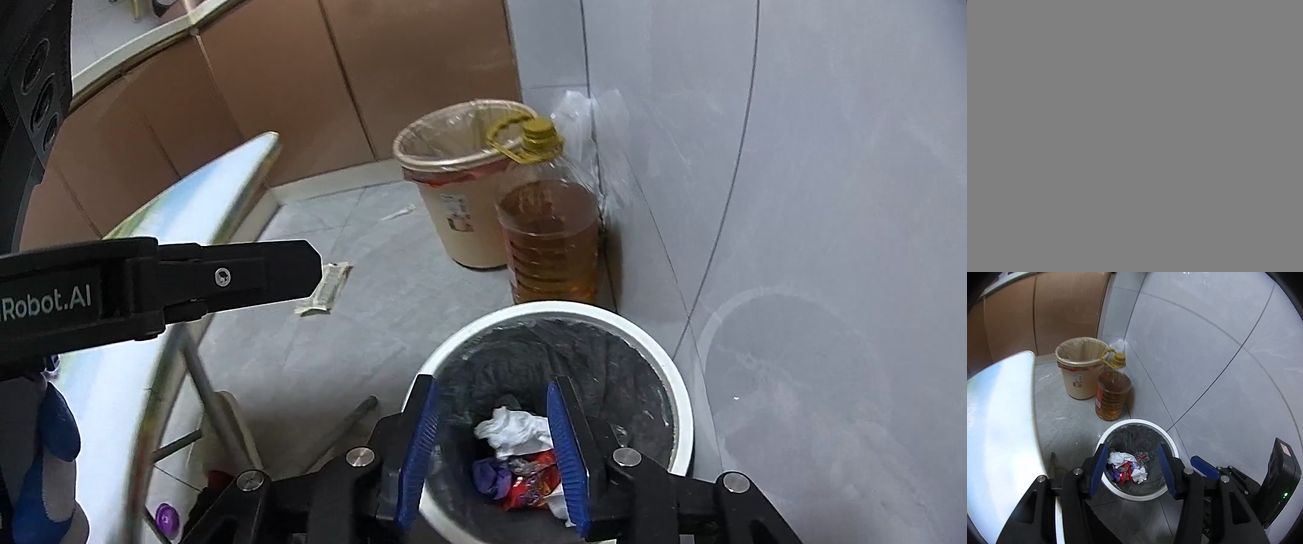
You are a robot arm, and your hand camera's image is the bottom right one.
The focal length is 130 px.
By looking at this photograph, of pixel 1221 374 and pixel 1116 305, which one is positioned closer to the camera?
pixel 1221 374

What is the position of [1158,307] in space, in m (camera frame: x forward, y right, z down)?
(0.352, 0.094, -0.391)

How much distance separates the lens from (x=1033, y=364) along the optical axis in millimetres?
173

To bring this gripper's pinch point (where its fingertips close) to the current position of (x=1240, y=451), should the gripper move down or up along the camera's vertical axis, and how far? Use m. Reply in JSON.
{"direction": "down", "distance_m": 0.043}

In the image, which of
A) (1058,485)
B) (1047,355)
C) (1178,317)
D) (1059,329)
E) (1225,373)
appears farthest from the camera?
(1047,355)

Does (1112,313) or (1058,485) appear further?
(1112,313)

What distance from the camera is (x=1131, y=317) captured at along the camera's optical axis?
0.555 meters

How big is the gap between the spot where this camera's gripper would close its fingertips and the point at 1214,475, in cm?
12.6

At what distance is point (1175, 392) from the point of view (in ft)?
1.206

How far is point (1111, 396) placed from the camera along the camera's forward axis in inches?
20.83

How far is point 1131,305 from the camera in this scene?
508mm

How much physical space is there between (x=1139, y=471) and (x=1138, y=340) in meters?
0.567

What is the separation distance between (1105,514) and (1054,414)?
55.3cm

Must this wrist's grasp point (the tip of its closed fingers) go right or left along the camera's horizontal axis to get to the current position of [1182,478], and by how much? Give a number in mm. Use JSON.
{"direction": "right", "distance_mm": 34}

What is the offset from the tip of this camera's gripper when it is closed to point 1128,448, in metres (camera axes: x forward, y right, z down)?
(0.366, -0.020, 0.107)

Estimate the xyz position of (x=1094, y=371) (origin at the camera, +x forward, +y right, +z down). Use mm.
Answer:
(543, -172, -186)

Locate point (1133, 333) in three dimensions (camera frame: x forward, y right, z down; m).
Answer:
(0.568, 0.002, -0.410)

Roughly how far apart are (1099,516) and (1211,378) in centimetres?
62.2

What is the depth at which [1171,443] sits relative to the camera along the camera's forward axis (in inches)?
15.38

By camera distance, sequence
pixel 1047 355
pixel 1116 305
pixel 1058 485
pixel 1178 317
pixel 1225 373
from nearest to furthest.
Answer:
pixel 1058 485 < pixel 1225 373 < pixel 1178 317 < pixel 1116 305 < pixel 1047 355

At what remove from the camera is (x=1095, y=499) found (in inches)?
17.19

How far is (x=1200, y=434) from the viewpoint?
0.291 metres

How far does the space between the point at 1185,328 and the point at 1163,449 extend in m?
0.335

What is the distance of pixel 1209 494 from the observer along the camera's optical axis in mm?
66

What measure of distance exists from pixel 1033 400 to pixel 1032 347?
0.871 m

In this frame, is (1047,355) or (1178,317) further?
(1047,355)

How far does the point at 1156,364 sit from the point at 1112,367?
0.520 feet
